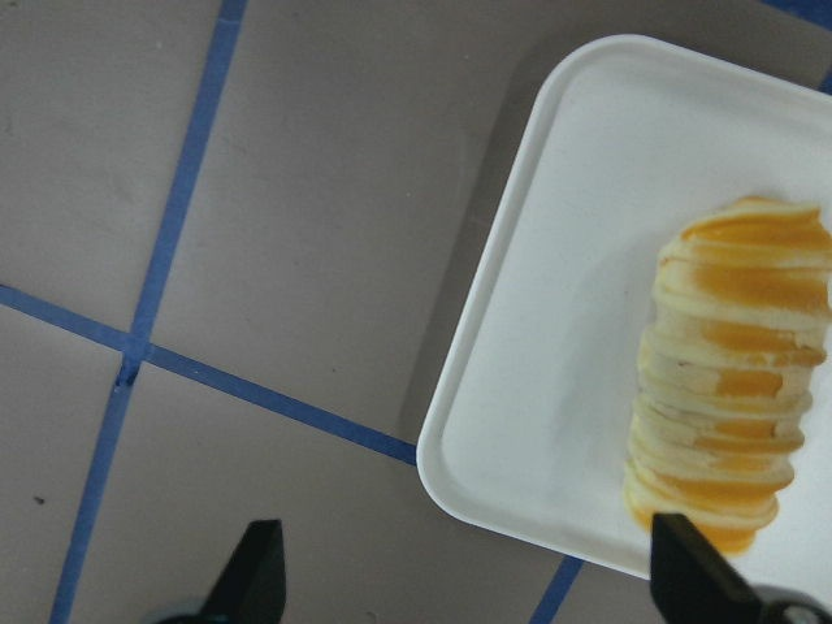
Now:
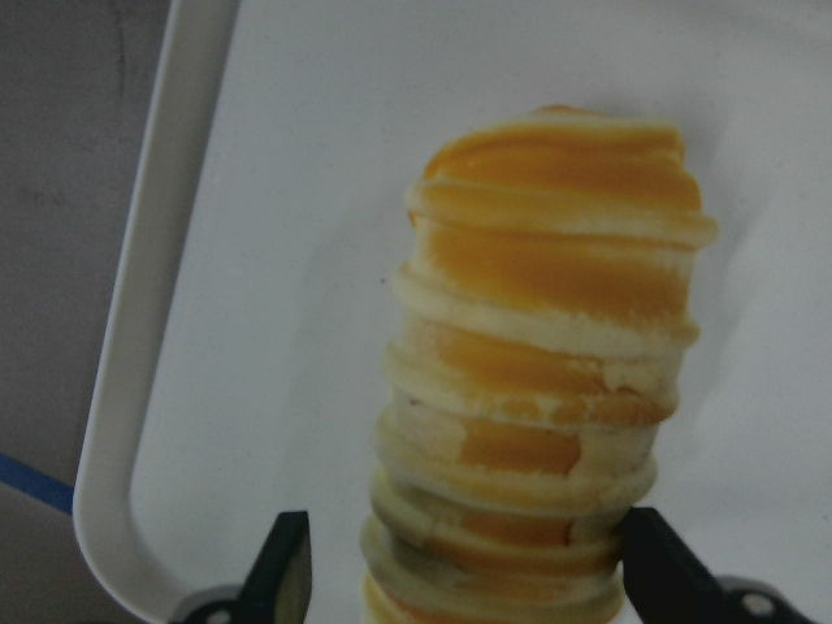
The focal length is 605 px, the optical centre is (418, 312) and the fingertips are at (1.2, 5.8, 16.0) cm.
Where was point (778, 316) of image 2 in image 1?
out of view
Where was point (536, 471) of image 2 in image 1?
[758, 395]
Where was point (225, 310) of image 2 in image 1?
[522, 314]
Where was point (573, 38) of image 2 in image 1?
[749, 153]
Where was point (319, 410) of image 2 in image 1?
[581, 377]
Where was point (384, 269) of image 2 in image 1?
[627, 285]
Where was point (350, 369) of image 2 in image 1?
[602, 349]
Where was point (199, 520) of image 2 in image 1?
[490, 454]
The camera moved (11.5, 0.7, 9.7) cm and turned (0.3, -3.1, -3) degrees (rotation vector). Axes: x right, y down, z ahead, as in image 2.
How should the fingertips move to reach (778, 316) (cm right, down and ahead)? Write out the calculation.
Same point in image 1: out of view, so can't triangulate
Depth ≈ 15.0 cm
Right of the camera = (x - centre x) · depth / focal length = (778 - 418) · 15.0 / 605 = 8.9 cm
Down from the camera = (y - centre y) · depth / focal length = (316 - 312) · 15.0 / 605 = 0.1 cm
From the fingertips = (right, down, depth) - fingertips = (8.9, 0.1, 15.0) - (1.2, 5.8, 16.0) = (7.7, -5.7, -1.0) cm
Is that point where the fingertips would close? no
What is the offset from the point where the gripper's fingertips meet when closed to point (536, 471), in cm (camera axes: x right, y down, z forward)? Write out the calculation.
Same point in image 1: (758, 395)
Lens distortion: small
Corrected for the turn = (758, 395) rotated by (-0.3, 3.1, 3) degrees = (798, 420)
Disparity in x = 798 - 536 = 262 px
Pixels from centre = 798 - 418 = 380 px
Depth = (focal length · move right - pixels from centre · move ahead) / disparity = (605 · 11.5 - 380 · 9.7) / 262 = (6957.5 - 3686) / 262 = 3271.5 / 262 = 12.5 cm
Right of the camera = (x - centre x) · depth / focal length = (536 - 418) · 12.5 / 605 = 2.4 cm
Down from the camera = (y - centre y) · depth / focal length = (471 - 312) · 12.5 / 605 = 3.3 cm
From the fingertips = (right, down, depth) - fingertips = (2.4, 3.3, 12.5) - (1.2, 5.8, 16.0) = (1.2, -2.5, -3.5) cm
Is that point where the fingertips would close? no
